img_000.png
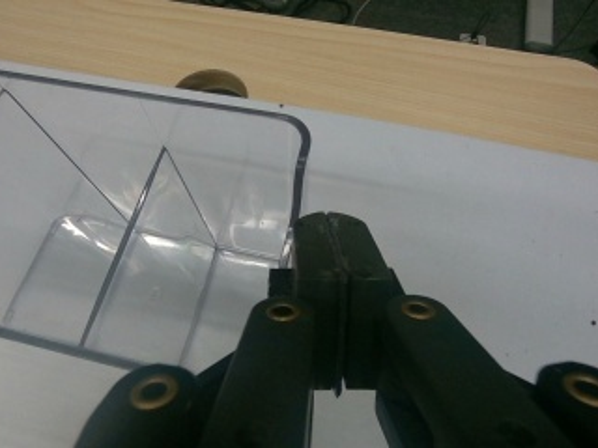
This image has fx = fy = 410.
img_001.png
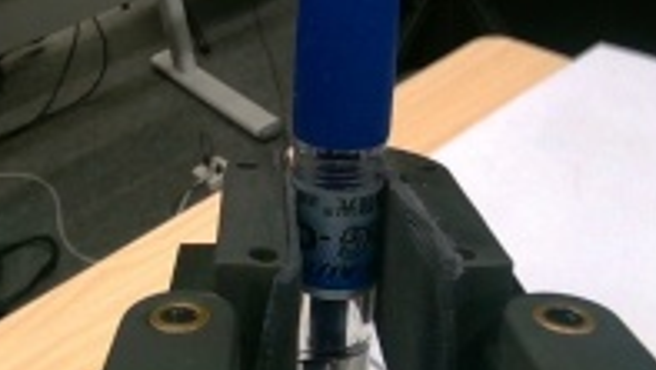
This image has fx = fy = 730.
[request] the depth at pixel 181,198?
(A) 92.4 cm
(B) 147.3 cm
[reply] (B) 147.3 cm
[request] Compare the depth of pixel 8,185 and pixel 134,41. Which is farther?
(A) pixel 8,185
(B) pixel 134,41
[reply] (B) pixel 134,41
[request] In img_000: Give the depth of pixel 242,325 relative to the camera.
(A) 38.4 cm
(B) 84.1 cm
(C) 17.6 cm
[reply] (C) 17.6 cm
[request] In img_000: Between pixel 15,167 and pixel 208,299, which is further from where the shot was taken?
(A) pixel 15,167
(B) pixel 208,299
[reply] (A) pixel 15,167
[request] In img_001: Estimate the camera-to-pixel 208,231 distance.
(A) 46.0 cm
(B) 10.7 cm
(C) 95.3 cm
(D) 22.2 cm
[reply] (A) 46.0 cm
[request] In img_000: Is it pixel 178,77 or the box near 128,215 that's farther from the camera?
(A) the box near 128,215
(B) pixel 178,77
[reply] (B) pixel 178,77
